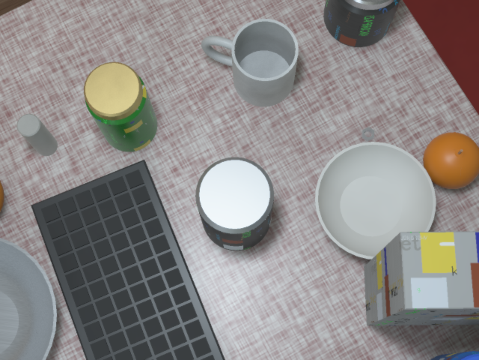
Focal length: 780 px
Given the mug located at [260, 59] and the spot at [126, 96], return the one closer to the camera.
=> spot at [126, 96]
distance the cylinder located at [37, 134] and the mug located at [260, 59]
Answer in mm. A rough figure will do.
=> 260
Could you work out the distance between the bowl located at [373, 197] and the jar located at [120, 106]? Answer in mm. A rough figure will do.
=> 288
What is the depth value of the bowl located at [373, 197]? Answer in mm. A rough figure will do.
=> 833
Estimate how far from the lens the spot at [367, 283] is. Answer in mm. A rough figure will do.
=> 797
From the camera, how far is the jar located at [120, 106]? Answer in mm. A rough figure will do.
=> 739
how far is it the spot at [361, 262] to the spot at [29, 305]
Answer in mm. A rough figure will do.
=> 349
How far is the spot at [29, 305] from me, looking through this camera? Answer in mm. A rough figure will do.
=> 806
